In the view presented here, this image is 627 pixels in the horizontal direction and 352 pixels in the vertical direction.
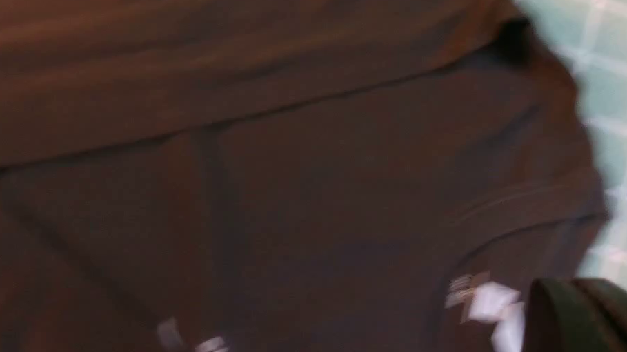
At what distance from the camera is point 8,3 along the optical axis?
40.0 cm

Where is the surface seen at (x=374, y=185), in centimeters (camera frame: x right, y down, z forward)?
(3.8, 0.6, 38.2)

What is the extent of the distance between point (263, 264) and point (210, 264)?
0.032 metres

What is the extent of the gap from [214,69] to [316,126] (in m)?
0.073

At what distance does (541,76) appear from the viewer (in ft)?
1.252

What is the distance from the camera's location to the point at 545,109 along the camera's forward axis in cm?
38.0

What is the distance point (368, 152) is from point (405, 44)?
0.073 metres

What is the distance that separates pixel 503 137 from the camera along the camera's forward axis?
0.381 metres

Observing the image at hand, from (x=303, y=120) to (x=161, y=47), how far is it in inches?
3.89

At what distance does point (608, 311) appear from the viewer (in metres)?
0.086

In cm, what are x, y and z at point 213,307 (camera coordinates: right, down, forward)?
(-6.0, 7.9, 38.1)

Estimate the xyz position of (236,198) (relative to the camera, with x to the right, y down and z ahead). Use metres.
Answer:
(-0.047, 0.014, 0.387)

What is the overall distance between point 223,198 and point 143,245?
0.055 m

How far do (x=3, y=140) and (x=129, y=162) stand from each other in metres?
0.077

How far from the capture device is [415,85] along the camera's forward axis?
0.388m

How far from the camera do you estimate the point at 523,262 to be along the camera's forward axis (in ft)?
1.219

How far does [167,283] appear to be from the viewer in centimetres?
38.5

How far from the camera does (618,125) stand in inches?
15.02
